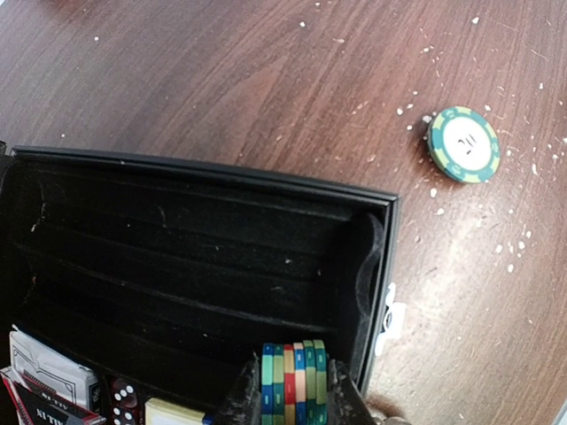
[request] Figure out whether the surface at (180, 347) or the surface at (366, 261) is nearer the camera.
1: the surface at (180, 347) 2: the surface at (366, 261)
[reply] 2
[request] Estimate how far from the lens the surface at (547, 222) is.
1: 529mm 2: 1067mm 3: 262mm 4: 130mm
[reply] 4
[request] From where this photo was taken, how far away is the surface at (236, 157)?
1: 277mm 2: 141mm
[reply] 2
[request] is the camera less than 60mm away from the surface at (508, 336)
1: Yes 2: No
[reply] 2
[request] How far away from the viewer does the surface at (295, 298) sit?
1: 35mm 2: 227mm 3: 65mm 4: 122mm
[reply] 4
